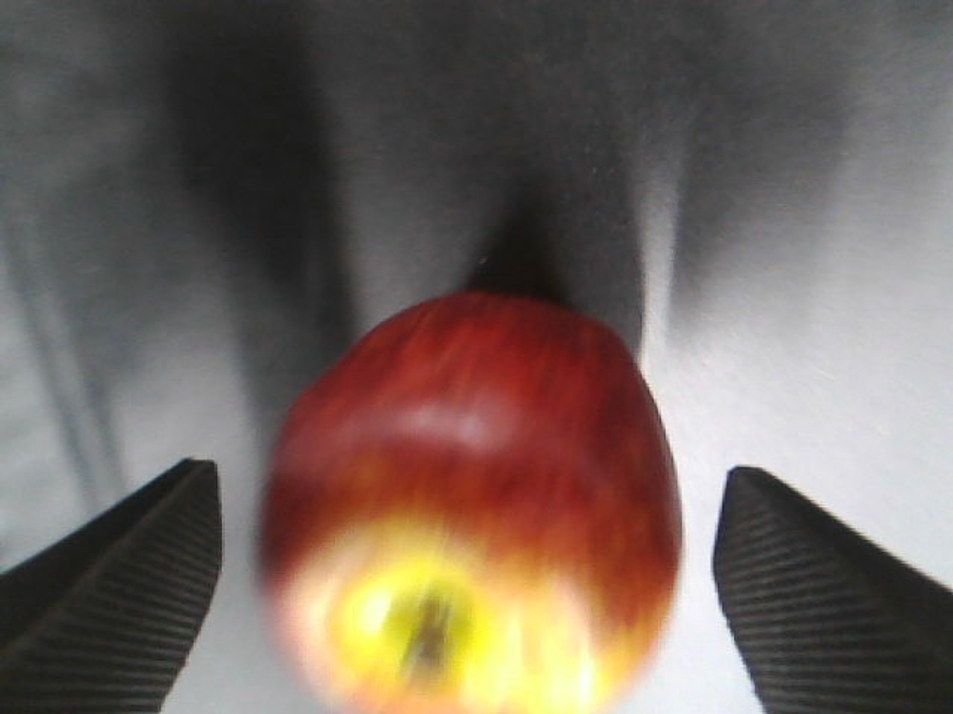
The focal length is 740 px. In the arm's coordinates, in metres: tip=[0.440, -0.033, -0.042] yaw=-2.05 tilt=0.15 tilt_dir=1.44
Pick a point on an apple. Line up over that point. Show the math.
Apple: at (474, 507)
Where the gripper would land: (486, 510)
Error right in the image ≈ 0.000 m
Error up in the image ≈ 0.013 m
Image right, in the arm's axes = (cos(yaw), sin(yaw)) = (cos(-2.05), sin(-2.05)) = (-0.461, -0.887)
Image up, in the arm's axes = (-sin(yaw), cos(yaw)) = (0.887, -0.461)
Move = error right × image right + error up × image up = 0.000 × (-0.461, -0.887) + 0.013 × (0.887, -0.461) = (0.012, -0.006) m
New position = tip + move = (0.440, -0.033) + (0.012, -0.006) = (0.452, -0.039) m
Distance to move = √(0.012² + (-0.006)²) = 0.013 m
Lined up before the move (within 0.02 m)? 0.013 < 0.02, so yes
